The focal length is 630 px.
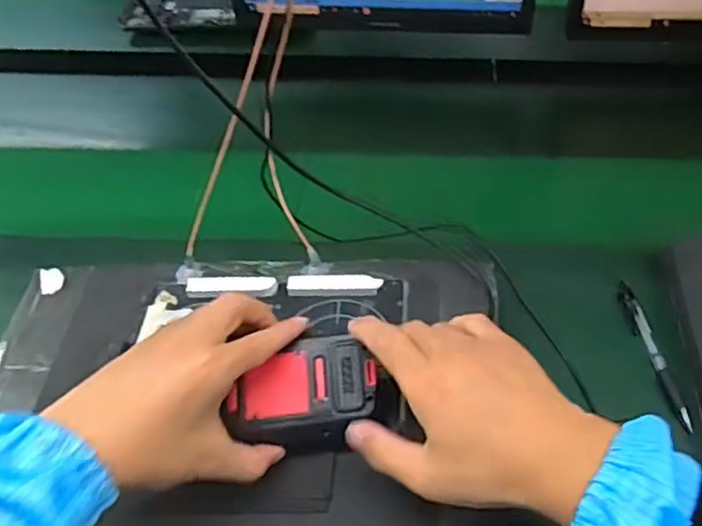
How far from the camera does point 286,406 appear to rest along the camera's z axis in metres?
0.43

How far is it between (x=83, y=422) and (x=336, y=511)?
0.545 feet

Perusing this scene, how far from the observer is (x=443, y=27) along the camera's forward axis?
2.505 ft

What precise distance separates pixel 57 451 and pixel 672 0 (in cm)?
73.7

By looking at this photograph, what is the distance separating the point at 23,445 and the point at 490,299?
321 mm

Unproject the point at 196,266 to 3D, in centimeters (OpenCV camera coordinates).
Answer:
(-12.5, 0.1, 57.0)

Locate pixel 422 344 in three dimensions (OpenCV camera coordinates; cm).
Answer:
(4.7, 4.9, 38.1)

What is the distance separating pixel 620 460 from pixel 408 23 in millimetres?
615

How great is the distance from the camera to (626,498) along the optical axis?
0.30 metres

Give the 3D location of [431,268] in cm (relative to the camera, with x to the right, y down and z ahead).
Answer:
(7.4, 0.4, 54.0)

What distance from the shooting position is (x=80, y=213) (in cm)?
79.5

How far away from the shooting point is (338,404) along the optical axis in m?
0.43

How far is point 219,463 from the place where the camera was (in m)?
0.40

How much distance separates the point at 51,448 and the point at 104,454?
24mm

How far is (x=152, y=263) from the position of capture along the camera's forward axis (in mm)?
576

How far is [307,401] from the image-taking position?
435 mm

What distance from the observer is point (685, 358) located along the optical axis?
47.1 centimetres
